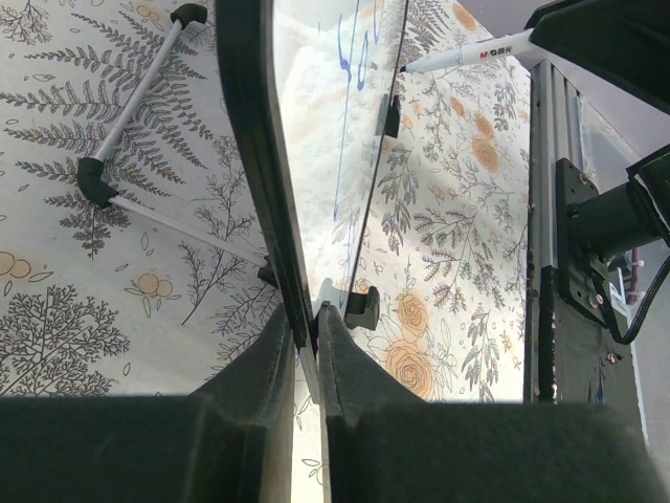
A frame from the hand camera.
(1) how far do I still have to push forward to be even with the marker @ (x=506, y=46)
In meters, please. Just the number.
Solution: 0.148
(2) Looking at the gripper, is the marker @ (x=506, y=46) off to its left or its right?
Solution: right
